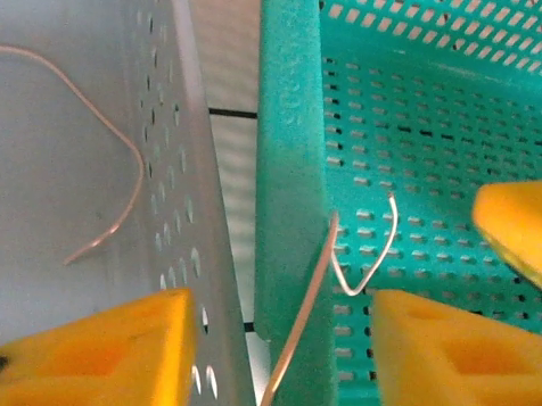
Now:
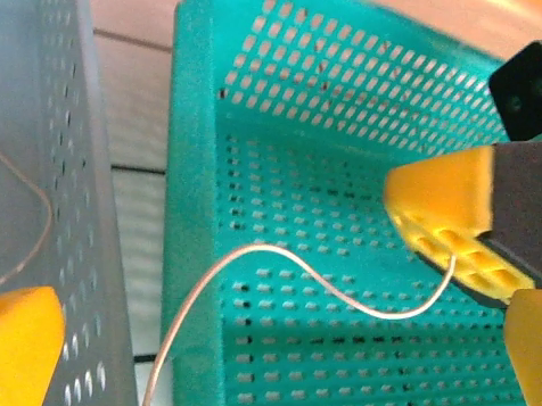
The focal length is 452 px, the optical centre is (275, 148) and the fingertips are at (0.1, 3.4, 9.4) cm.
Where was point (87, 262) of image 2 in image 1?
[186, 237]
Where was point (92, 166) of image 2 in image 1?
[188, 121]
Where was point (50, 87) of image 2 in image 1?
[133, 18]
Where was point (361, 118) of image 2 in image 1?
[484, 36]
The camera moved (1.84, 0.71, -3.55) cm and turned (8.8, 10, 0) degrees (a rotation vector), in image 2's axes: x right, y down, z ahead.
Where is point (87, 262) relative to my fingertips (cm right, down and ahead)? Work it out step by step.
In image 1: (186, 237)
Lens distortion: small
With the camera's turn undone = (186, 237) rotated by (-8.8, -10, 0) degrees = (94, 319)
Disparity in y = 319 - 262 = 57 px
Pixels from centre = 319 - 148 = 171 px
Depth = (focal length * move down - pixels from centre * move ahead) / disparity = (452 * 0.71 - 171 * (-3.55)) / 57 = (320.92 - (-607.05)) / 57 = 927.97 / 57 = 16.3 cm
Right of the camera = (x - centre x) * depth / focal length = (87 - 275) * 16.3 / 452 = -6.8 cm
Down from the camera = (y - centre y) * depth / focal length = (262 - 148) * 16.3 / 452 = 4.1 cm
From the fingertips = (right, down, depth) - fingertips = (-6.8, 4.1, 16.3) - (0.1, 3.4, 9.4) = (-6.9, 0.7, 6.9) cm
Between the fingers? no
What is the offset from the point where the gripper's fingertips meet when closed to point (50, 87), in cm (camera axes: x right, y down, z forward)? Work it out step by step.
In image 1: (133, 18)
Lens distortion: small
With the camera's turn undone = (133, 18) rotated by (-8.8, -10, 0) degrees = (47, 84)
Disparity in x = 47 - 50 = -3 px, too small to triangulate
Depth by eye ~ 22.6 cm
Right of the camera ~ -11.4 cm
Down from the camera ~ -3.1 cm
From the fingertips = (right, down, depth) - fingertips = (-11.4, -3.1, 22.6) - (0.1, 3.4, 9.4) = (-11.5, -6.5, 13.2) cm
Between the fingers? no
